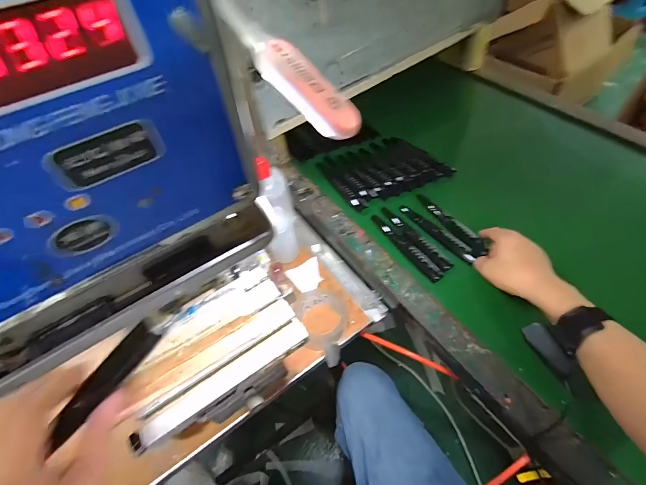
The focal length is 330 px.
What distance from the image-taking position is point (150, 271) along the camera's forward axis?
190 mm

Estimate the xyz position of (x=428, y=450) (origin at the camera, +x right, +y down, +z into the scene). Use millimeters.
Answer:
(178, 351, 558)

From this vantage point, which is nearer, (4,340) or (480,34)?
(4,340)

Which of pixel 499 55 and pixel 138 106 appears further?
pixel 499 55

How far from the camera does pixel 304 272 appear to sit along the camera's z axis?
2.218 ft

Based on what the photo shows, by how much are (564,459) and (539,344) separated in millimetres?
133

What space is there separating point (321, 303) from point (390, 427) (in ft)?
0.81

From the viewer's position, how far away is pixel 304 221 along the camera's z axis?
748 mm

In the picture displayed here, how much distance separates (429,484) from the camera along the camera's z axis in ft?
1.70

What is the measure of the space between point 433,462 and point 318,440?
689mm

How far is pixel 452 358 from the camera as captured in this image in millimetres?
494

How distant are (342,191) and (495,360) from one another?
41.4cm

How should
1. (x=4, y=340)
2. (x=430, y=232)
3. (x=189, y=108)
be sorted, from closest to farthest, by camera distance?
(x=189, y=108) < (x=4, y=340) < (x=430, y=232)

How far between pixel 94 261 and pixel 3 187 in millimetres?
46

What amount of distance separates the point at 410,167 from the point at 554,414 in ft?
1.66

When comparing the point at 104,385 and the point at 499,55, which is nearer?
the point at 104,385

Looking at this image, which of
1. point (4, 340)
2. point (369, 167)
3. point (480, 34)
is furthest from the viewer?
point (480, 34)

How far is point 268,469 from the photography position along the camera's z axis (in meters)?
1.02

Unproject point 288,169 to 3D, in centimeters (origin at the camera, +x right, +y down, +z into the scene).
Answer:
(-7.7, -16.3, 74.3)

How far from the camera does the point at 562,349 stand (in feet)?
1.37

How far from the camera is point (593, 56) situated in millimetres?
1490

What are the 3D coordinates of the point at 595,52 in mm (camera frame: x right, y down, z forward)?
(1235, -863, 1495)

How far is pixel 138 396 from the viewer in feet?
1.10
